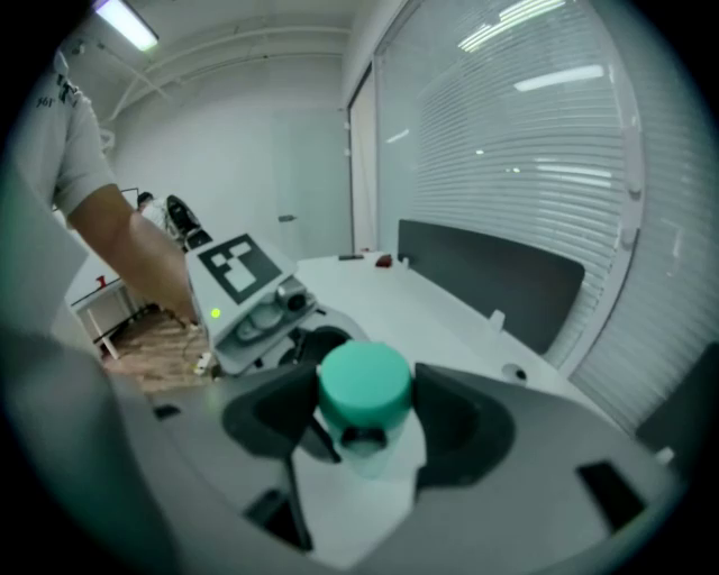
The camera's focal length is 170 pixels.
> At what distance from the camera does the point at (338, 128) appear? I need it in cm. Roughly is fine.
165 cm
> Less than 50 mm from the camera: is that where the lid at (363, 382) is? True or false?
false
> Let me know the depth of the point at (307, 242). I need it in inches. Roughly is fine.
83 in
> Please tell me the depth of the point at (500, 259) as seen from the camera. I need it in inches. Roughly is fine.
15 in
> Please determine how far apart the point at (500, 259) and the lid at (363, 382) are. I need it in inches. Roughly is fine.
19 in
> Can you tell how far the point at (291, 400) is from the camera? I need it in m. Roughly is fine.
0.06 m
